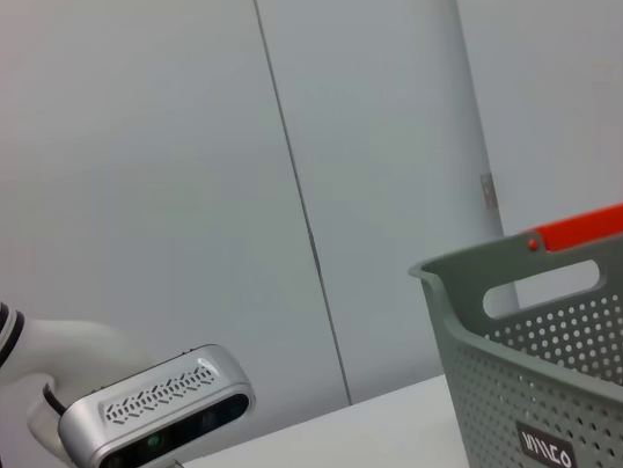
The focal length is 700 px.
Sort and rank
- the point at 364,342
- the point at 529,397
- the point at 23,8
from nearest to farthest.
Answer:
the point at 529,397
the point at 23,8
the point at 364,342

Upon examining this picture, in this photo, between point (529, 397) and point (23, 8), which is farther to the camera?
point (23, 8)

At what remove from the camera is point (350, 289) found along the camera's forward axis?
2.907 feet

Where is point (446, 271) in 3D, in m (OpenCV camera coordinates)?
(0.110, 0.031, 0.573)

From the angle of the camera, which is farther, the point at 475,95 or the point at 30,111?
the point at 475,95

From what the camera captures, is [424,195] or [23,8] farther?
[424,195]

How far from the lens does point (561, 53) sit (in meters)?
0.748

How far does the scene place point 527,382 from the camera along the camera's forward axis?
0.404m

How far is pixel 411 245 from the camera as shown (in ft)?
2.972

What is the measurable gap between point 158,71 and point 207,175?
132 mm

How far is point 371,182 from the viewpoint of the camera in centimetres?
88.6

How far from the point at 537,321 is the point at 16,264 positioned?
0.545 metres

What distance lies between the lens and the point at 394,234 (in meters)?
0.899

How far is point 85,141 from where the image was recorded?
2.580 ft

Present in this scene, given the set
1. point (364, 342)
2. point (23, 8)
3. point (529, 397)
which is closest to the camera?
point (529, 397)

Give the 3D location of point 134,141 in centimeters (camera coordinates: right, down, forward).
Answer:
(-20.2, -10.6, 80.1)

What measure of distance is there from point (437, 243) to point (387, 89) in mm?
209

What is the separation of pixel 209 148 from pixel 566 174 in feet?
1.332

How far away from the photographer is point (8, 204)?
0.768 metres

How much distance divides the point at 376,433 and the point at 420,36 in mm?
488

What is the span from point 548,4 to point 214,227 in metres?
0.443

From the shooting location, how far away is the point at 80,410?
47.2 cm

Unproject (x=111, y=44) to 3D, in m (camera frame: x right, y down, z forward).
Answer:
(-0.225, -0.213, 0.788)
